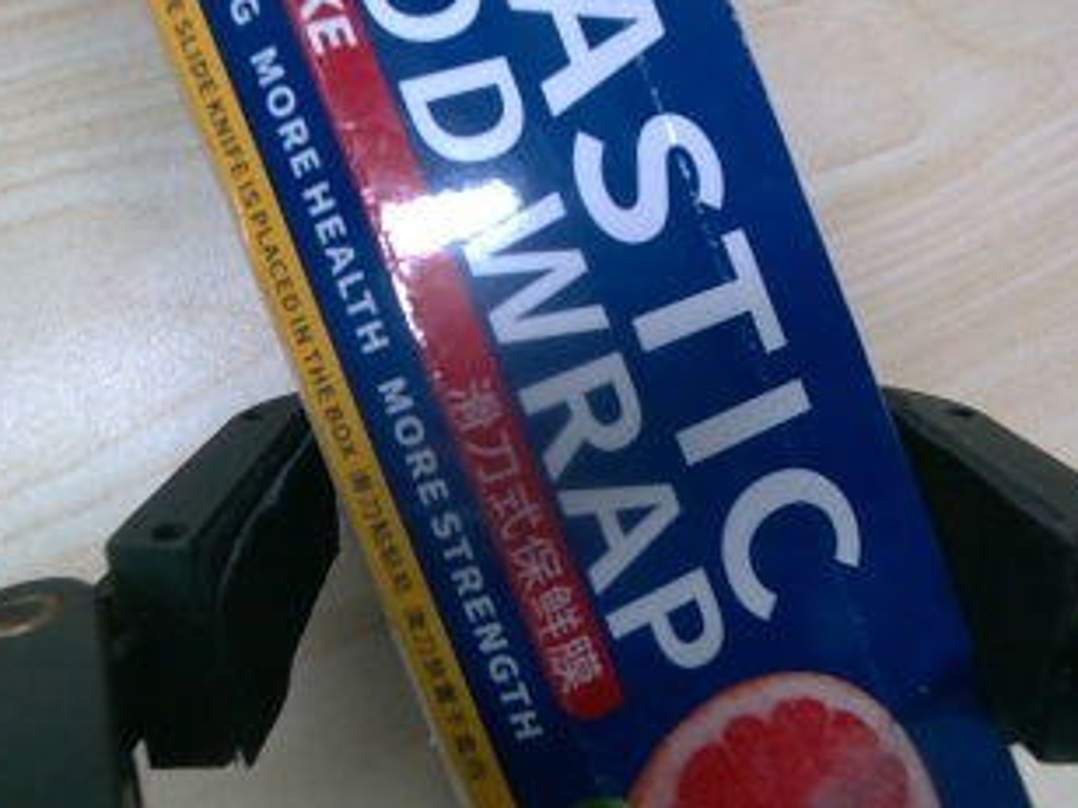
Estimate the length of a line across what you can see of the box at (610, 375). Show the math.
Physical span ~ 4.8 cm
Edges: (338, 481), (837, 288)
Span in the image = sqrt((837 - 338)**2 + (481 - 288)**2) = 535 px
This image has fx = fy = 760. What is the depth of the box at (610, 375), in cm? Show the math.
Distance from the camera = focal length * physical span / span in the image = 760 * 4.8 / 535 = 6.8 cm
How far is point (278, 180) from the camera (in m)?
0.060
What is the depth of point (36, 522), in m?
0.107
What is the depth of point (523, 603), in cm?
6.2
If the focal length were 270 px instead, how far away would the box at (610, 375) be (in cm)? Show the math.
Distance from the camera = focal length * physical span / span in the image = 270 * 4.8 / 535 = 2.4 cm
